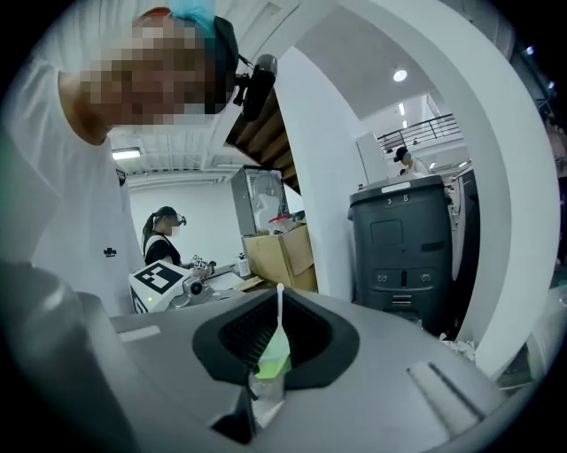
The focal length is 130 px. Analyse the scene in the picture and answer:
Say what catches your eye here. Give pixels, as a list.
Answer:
- brush (279, 309)

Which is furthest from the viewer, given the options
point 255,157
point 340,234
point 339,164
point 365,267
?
point 255,157

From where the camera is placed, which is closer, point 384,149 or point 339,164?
point 339,164

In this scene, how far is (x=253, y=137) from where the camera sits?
6.054 ft

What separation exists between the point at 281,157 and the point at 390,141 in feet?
13.496

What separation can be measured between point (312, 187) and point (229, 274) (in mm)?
1077

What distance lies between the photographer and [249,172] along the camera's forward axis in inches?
58.89

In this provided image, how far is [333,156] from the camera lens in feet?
3.350

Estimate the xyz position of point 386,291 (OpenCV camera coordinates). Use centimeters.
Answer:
(57.1, 37.1, 58.9)

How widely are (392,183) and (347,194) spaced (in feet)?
1.924

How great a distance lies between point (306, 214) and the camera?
841 mm

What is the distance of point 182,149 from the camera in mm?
1867

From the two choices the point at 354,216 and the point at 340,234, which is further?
the point at 340,234

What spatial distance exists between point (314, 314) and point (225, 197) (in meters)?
3.496

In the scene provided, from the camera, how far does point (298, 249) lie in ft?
2.662

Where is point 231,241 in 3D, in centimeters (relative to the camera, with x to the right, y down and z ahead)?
(-125.3, 39.8, 311.8)

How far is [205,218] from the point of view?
2846mm

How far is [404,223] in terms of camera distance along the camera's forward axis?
50.9cm
